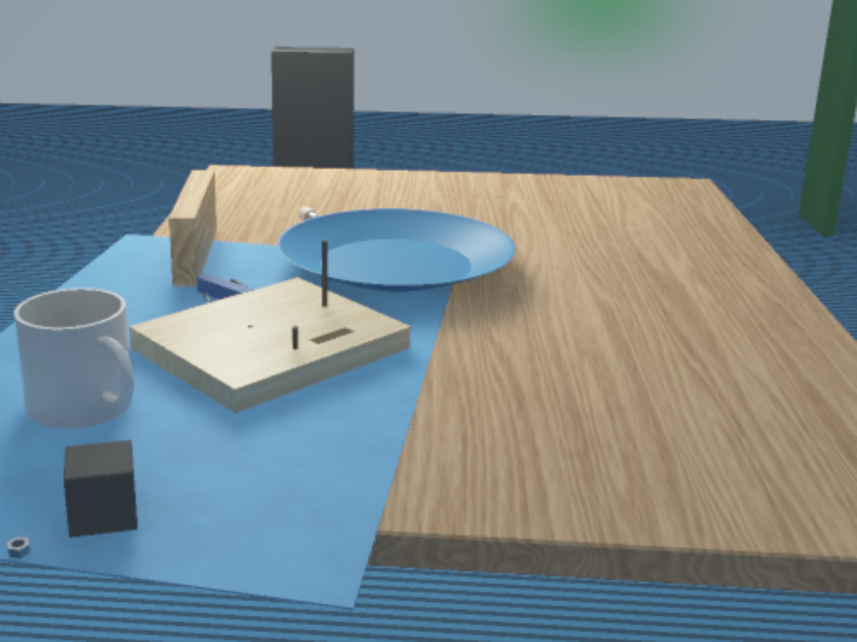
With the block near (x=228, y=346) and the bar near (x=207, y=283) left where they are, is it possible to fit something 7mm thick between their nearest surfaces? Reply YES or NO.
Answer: YES
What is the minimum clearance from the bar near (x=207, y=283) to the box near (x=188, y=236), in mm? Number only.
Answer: 9
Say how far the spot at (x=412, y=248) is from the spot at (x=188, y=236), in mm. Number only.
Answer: 272
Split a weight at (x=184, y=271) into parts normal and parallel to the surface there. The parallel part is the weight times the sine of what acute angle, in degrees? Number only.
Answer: 90
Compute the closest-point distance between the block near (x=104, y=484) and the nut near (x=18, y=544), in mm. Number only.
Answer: 26
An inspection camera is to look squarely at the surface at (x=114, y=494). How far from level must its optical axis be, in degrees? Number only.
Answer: 0
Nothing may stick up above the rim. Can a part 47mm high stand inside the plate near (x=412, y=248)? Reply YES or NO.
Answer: NO
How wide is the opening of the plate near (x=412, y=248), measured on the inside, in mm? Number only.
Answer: 258
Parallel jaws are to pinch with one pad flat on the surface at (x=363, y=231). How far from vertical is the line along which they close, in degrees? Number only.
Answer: 24
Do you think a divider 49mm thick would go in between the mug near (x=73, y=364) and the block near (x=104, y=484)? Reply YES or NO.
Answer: YES
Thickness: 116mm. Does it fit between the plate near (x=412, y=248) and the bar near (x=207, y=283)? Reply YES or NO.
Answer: NO
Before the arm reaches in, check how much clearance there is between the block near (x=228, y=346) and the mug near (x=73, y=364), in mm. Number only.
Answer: 45
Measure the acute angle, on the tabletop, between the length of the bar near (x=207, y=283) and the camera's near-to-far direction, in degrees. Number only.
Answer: 55
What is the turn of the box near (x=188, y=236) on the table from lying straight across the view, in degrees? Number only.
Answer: 85
